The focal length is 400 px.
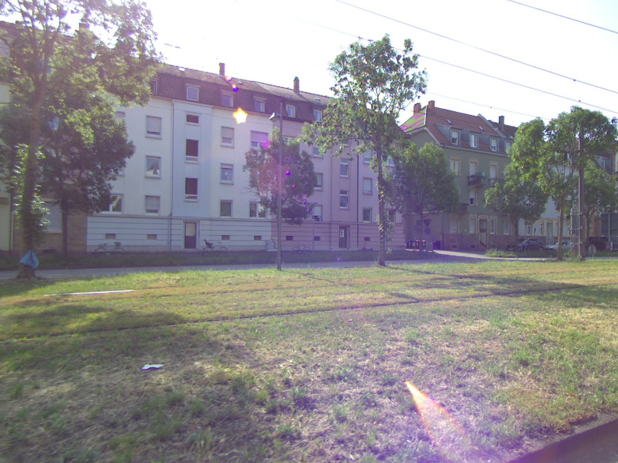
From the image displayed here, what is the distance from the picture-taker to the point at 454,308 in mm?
6822

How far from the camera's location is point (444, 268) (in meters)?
15.0

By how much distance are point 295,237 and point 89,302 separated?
30738mm

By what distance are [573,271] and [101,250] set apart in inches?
1052

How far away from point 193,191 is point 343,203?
48.2 feet

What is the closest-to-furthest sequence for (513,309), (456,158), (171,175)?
(513,309) → (171,175) → (456,158)

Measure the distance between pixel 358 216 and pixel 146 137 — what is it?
21.3m

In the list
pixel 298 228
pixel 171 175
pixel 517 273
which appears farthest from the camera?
pixel 298 228

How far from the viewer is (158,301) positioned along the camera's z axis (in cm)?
778

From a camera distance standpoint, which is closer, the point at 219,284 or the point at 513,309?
the point at 513,309

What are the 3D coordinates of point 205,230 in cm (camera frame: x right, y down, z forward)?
(-875, -6, 3403)

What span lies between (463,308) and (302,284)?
4.37 meters

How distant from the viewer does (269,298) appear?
310 inches

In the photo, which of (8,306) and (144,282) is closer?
(8,306)

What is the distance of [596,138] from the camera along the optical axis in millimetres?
21535

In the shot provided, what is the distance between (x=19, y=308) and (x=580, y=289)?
1159 centimetres

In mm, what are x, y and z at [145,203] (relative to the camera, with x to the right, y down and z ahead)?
(-13168, -2119, 32350)

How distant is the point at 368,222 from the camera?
42033mm

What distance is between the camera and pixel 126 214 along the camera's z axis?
31534 mm

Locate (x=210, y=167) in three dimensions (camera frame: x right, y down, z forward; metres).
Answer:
(-8.51, -5.31, 34.55)

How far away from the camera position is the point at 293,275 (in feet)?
41.5

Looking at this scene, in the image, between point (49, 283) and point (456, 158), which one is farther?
point (456, 158)

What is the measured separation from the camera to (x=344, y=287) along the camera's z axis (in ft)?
32.1
